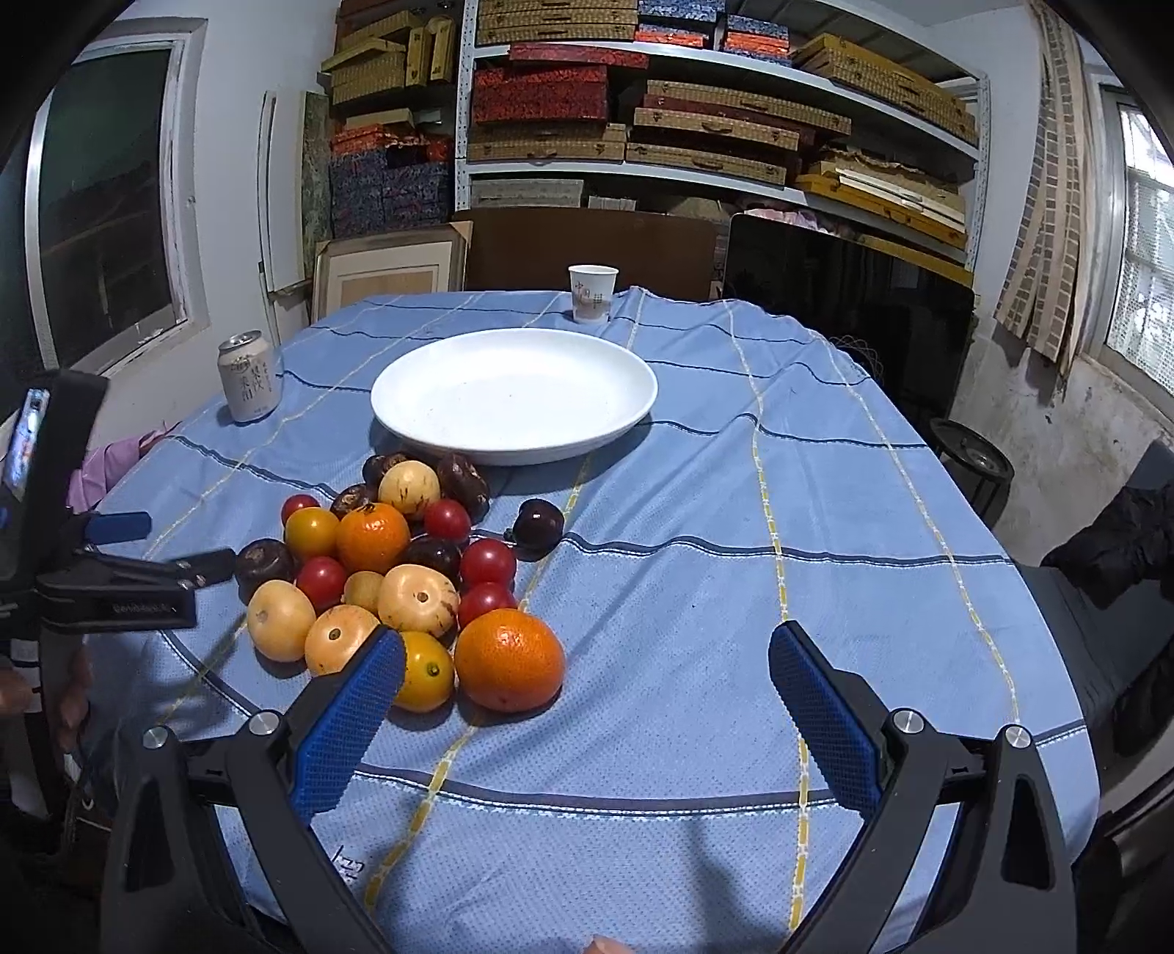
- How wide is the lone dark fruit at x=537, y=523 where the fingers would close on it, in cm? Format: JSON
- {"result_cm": 2.9}
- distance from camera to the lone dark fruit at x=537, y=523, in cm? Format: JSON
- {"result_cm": 26.2}
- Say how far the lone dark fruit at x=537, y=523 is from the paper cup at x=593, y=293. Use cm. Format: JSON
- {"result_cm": 46.6}
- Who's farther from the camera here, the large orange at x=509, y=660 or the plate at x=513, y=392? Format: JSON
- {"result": "plate"}
